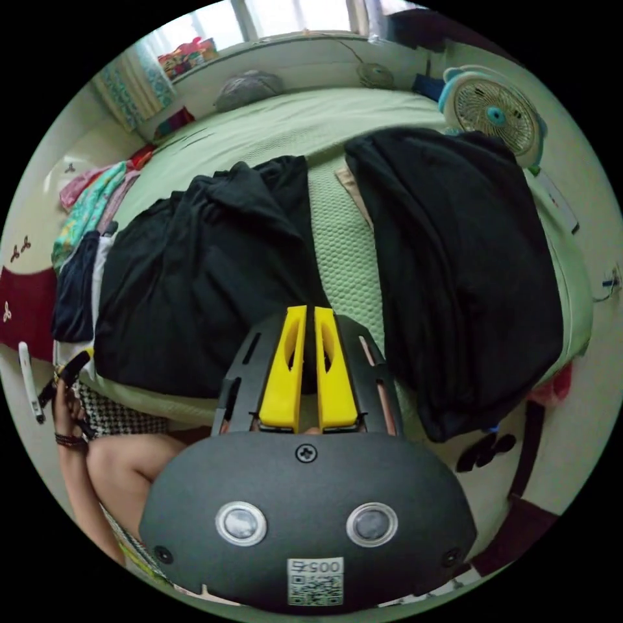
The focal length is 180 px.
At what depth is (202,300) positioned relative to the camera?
192 mm

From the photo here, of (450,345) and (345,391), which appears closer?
(345,391)

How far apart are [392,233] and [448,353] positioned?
107 mm

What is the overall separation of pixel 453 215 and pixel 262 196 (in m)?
0.217

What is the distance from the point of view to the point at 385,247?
145 millimetres

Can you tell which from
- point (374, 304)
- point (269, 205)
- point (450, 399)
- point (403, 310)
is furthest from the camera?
point (269, 205)

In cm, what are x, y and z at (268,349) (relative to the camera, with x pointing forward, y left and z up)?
(8.5, 2.2, -1.6)

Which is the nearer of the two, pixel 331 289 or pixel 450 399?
pixel 450 399

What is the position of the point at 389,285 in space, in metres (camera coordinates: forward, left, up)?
(0.144, -0.064, 0.026)

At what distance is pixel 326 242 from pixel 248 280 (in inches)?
3.94

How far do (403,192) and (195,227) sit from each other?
26.5 cm

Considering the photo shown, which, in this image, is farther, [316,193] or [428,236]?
[316,193]

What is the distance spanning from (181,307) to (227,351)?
0.090 metres

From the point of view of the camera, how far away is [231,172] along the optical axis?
0.238 metres

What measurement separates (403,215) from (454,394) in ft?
0.457

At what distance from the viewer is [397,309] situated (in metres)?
0.139

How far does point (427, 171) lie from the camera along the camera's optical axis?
0.391 feet

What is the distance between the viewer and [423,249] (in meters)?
0.114

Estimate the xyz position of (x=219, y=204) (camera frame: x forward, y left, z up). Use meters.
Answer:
(0.217, 0.139, 0.164)

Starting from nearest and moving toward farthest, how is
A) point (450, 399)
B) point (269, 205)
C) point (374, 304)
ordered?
1. point (450, 399)
2. point (374, 304)
3. point (269, 205)

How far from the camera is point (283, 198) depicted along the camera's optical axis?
8.52 inches

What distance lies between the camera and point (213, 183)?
250mm

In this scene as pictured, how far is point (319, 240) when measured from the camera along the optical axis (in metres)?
0.201
